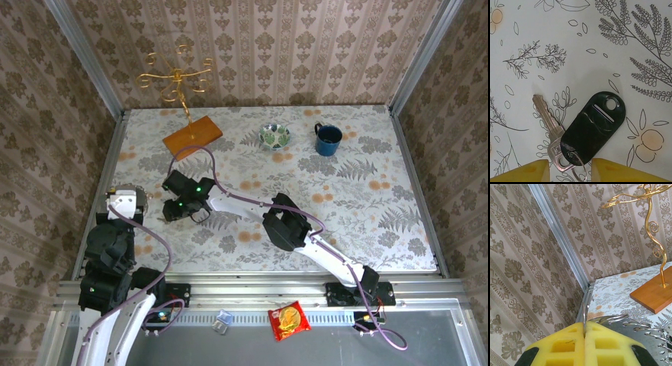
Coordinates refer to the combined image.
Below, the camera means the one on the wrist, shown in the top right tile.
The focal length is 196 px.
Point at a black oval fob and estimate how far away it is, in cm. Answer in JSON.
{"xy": [592, 123], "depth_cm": 10.8}
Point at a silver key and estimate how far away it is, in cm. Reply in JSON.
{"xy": [548, 133], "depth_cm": 12.9}
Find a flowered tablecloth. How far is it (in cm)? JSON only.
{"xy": [656, 34], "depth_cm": 9.3}
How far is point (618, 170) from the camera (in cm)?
7.6
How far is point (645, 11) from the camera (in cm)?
9.6
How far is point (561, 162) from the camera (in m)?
0.124
